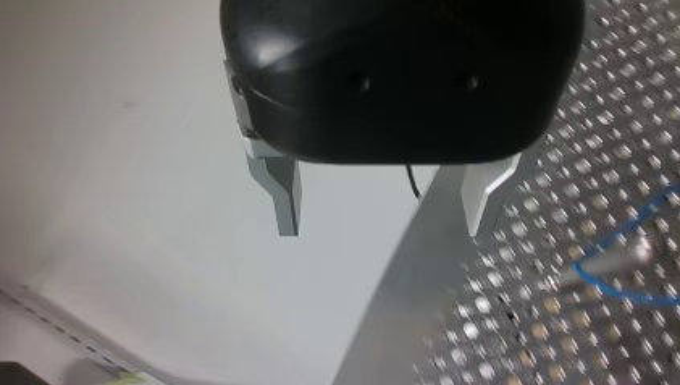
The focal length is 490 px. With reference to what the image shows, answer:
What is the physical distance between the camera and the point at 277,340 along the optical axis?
40.40 inches

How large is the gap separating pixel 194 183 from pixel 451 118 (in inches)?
43.25

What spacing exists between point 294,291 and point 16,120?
33.82 inches

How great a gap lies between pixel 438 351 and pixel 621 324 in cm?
11.8

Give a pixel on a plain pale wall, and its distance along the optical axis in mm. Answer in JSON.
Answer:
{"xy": [136, 160], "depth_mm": 1169}

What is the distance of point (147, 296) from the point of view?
3.583ft

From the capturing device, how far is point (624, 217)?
1.076 ft

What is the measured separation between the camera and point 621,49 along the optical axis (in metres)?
0.357

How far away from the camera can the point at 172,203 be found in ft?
3.702

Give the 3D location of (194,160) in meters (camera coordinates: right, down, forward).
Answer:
(-0.335, -0.072, 1.139)

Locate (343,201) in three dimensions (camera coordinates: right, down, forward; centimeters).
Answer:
(0.7, 1.9, 106.6)

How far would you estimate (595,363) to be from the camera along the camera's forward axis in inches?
12.21

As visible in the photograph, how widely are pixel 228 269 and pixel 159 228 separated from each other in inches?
7.60

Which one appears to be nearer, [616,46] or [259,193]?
[616,46]

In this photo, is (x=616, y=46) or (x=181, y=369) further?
(x=181, y=369)

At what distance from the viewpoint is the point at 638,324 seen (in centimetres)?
31.0

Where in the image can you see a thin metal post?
(612, 262)

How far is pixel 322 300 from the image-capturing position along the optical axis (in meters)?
1.029

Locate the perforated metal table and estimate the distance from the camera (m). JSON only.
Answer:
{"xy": [566, 144], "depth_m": 0.348}

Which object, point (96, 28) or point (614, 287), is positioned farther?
point (96, 28)

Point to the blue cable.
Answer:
[637,296]
